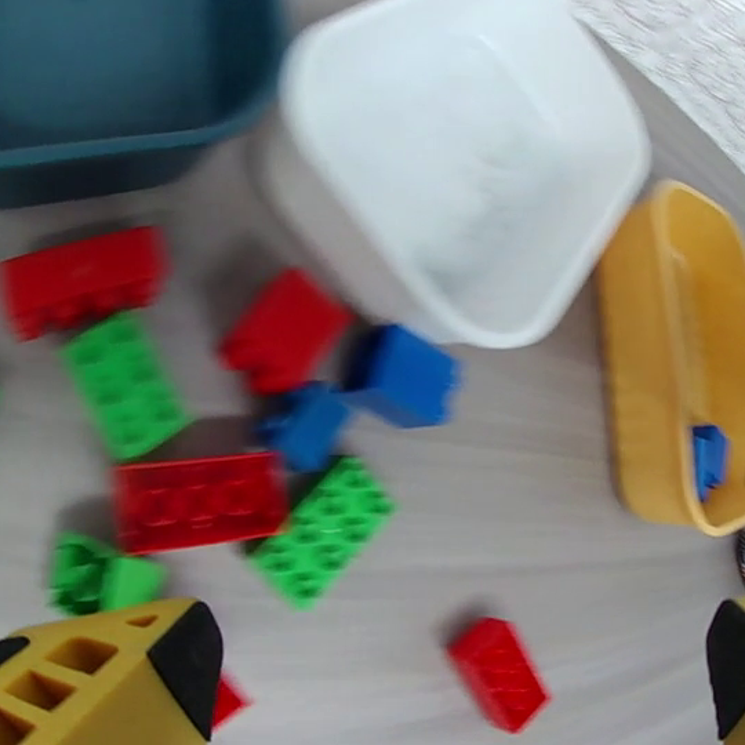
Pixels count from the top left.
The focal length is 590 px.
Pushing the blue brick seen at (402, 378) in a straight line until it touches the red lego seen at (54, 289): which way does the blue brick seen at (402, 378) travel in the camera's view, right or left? left
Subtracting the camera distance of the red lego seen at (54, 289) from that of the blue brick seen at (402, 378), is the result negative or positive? positive
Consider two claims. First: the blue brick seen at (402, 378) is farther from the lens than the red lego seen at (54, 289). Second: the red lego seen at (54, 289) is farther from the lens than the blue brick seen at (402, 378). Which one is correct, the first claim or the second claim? the first claim
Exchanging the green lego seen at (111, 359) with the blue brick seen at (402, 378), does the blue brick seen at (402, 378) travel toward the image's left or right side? left
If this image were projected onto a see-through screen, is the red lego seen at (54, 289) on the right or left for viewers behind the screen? right
